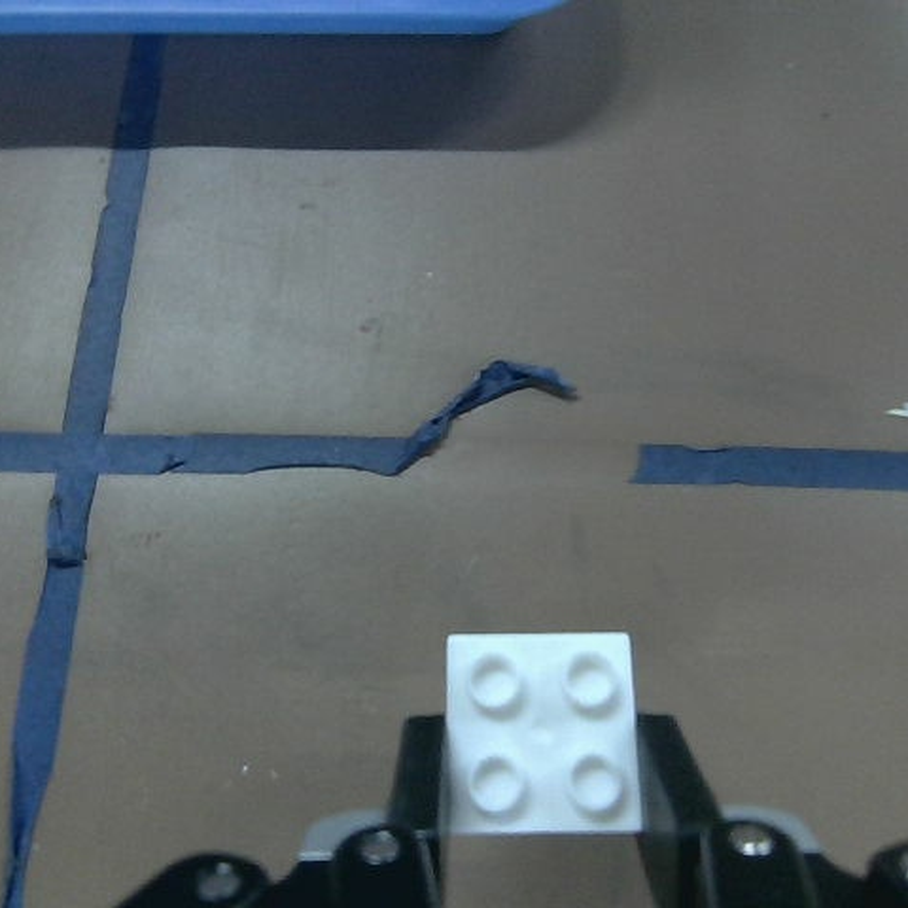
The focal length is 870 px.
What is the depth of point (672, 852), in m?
0.112
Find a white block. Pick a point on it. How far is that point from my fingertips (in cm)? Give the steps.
Where the fingertips would meet: pixel (541, 776), depth ≈ 16.0 cm
White block: pixel (540, 704), depth ≈ 14.5 cm
Ahead = object depth − fingertip depth = 14.5 − 16.0 = -1.5 cm
Right of the fingertips ≈ -0.1 cm
Down from the fingertips ≈ -1.8 cm
Total distance = √(ahead² + right² + down²) = √((-1.5)² + (-0.1)² + (-1.8)²) = 2.3 cm
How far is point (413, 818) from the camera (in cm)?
11.9
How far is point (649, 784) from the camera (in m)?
0.131
